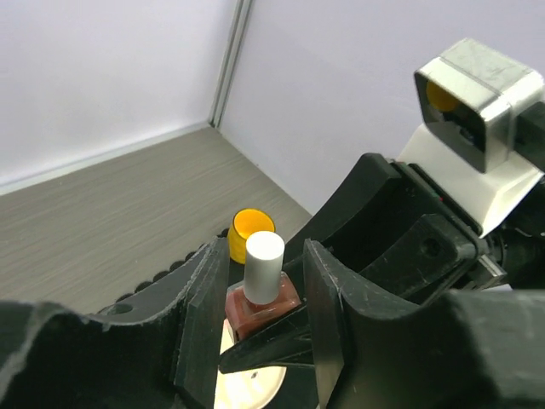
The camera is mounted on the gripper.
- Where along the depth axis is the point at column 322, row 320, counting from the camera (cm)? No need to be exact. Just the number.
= 10
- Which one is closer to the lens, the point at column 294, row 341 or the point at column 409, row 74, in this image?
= point at column 294, row 341
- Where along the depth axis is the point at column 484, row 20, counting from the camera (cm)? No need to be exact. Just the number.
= 54
